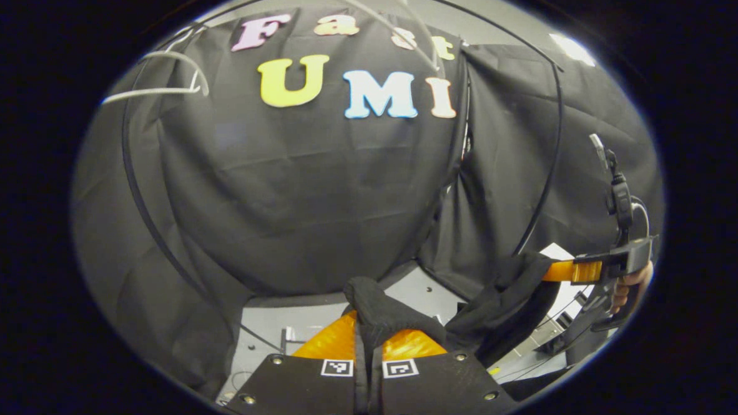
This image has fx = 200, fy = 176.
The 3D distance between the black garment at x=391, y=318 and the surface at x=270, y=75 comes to 42 in.
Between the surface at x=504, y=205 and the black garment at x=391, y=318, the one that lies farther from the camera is the surface at x=504, y=205.
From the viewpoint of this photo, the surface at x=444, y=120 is 43 in away.
